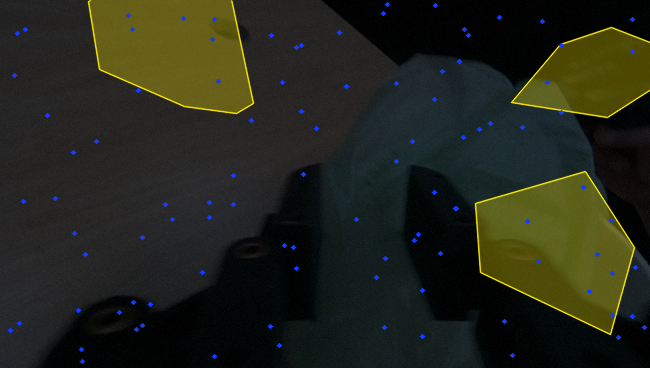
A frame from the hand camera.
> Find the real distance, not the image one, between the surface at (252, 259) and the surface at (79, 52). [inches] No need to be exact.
14 in
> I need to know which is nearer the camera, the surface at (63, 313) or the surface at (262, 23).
the surface at (63, 313)
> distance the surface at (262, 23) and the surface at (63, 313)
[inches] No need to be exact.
16 in
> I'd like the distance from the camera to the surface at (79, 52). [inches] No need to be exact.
12 in
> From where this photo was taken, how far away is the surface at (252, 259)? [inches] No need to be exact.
3 in
